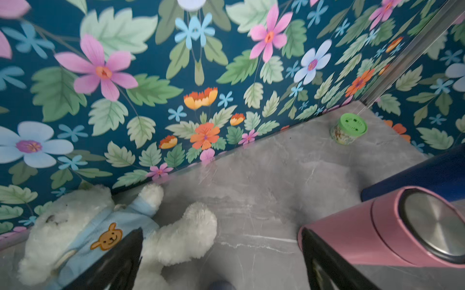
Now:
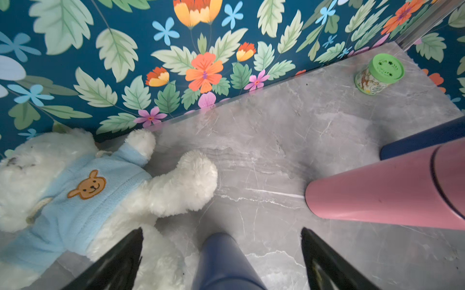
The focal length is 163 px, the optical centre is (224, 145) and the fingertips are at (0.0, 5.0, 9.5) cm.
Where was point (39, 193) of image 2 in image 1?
[66, 246]
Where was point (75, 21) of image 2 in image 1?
[116, 115]
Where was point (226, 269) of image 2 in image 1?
out of view
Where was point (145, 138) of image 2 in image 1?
[156, 191]
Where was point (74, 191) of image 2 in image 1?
[96, 243]
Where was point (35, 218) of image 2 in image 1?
[59, 270]
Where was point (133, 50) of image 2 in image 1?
[152, 127]
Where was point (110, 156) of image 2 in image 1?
[125, 209]
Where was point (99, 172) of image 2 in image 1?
[117, 225]
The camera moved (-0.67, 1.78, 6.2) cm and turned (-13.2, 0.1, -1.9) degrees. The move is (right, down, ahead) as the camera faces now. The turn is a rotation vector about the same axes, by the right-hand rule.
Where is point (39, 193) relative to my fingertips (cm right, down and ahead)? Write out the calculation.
Same point in image 1: (66, 246)
Lens distortion: small
Without the rotation = (66, 246) rotated by (13.2, -0.1, 1.9) degrees = (79, 195)
Parallax in x = 79 - 39 = 40 px
Pixels from centre = 79 - 224 = -145 px
Depth = (focal length × move right - pixels from centre × move ahead) / parallax = (163 × (-0.67) - (-145) × 6.2) / 40 = (-109.21 - (-899)) / 40 = 789.79 / 40 = 19.7 cm
Right of the camera ≈ -22.6 cm
Down from the camera ≈ 5.5 cm
From the fingertips = (right, down, depth) - fingertips = (-22.6, 5.5, 19.7) - (0.0, 5.0, 9.5) = (-22.6, 0.5, 10.2) cm
Is that point where the fingertips would close? no
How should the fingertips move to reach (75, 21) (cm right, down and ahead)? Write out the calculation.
Same point in image 1: (116, 115)
Lens distortion: small, but non-square pixels can throw off triangulation
Estimated depth ≈ 17.3 cm
Right of the camera ≈ -15.9 cm
Down from the camera ≈ -12.4 cm
From the fingertips = (right, down, depth) - fingertips = (-15.9, -12.4, 17.3) - (0.0, 5.0, 9.5) = (-15.9, -17.4, 7.8) cm
Is that point where the fingertips would close? no
